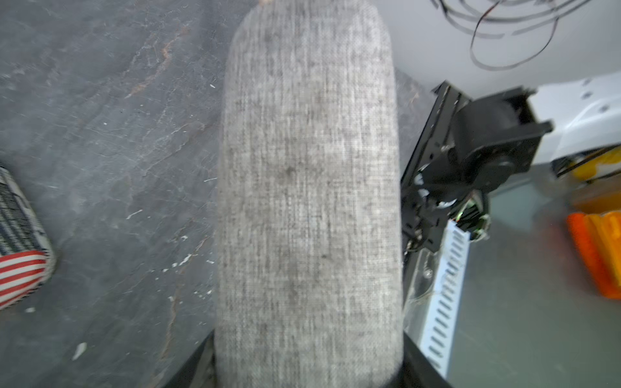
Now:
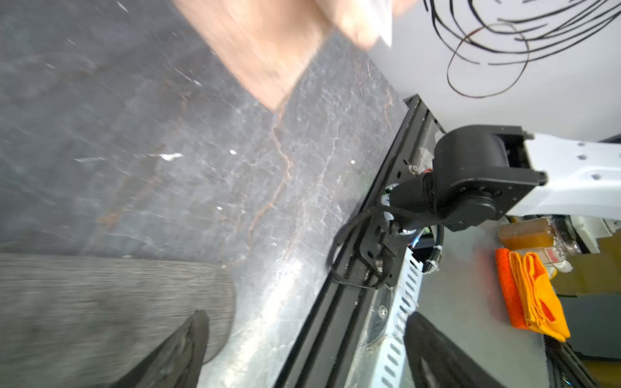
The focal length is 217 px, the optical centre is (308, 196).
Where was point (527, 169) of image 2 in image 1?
[532, 123]
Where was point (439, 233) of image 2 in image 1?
[484, 204]
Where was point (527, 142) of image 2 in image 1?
[530, 98]
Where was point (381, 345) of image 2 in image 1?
[430, 299]
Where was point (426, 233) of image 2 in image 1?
[471, 206]
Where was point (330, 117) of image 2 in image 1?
hidden
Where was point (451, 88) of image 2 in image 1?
[479, 66]
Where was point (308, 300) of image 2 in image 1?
hidden
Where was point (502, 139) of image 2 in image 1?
[508, 102]
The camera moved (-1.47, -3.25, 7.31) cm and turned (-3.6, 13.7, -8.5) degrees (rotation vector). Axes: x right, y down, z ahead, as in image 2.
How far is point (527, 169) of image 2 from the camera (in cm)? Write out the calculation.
Match in image 1: (532, 123)
Lens distortion: small
Without the rotation = (532, 123) rotated by (3.6, -13.7, 8.5) degrees = (455, 148)
Shift in x = 455 - 527 = -72 px
Pixels from centre = 455 - 308 = 147 px
Depth = (focal length · move right - pixels from centre · move ahead) / shift = (217 · (-1.47) - 147 · 7.31) / (-72) = (-318.99 - 1074.57) / (-72) = -1393.56 / (-72) = 19.4 cm
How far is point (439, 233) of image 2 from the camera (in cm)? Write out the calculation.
Match in image 1: (484, 204)
Lens distortion: small
Without the rotation = (484, 204) rotated by (3.6, -13.7, 8.5) degrees = (409, 209)
Shift in x = 409 - 439 = -30 px
Pixels from centre = 409 - 308 = 101 px
Depth = (focal length · move right - pixels from centre · move ahead) / shift = (217 · (-1.47) - 101 · 7.31) / (-30) = (-318.99 - 738.31) / (-30) = -1057.3 / (-30) = 35.2 cm
